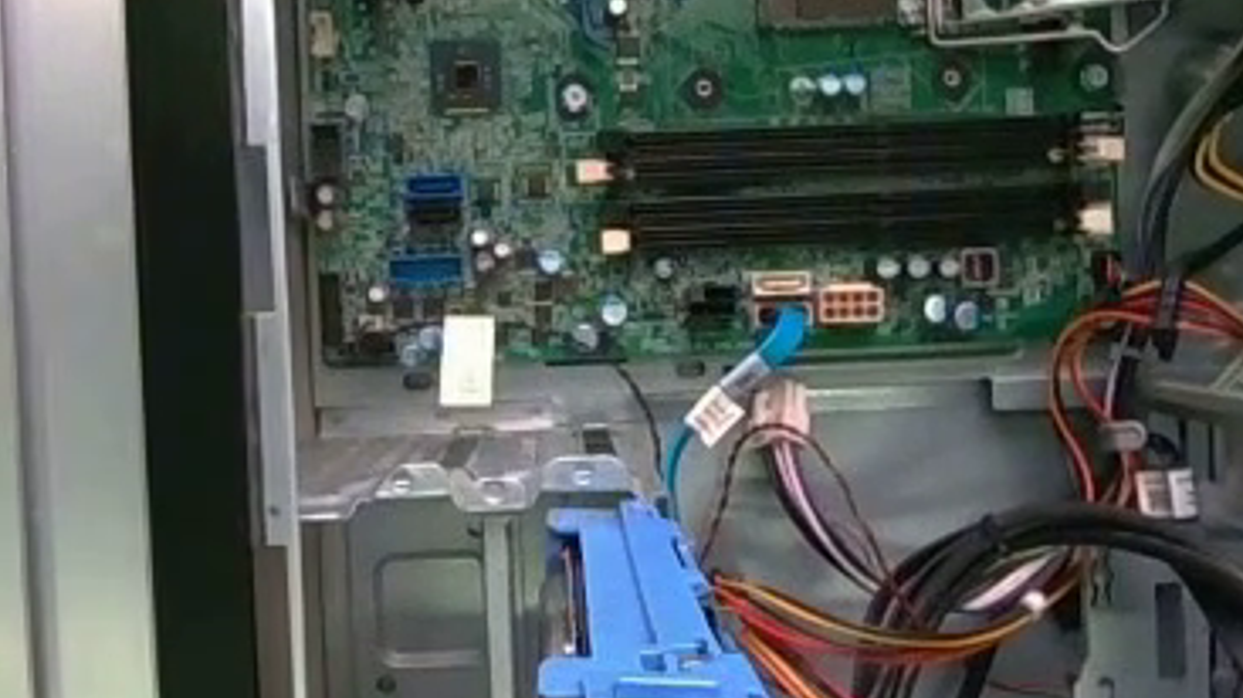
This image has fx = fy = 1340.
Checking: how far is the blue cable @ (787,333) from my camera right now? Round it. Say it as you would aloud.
Thirty-six centimetres
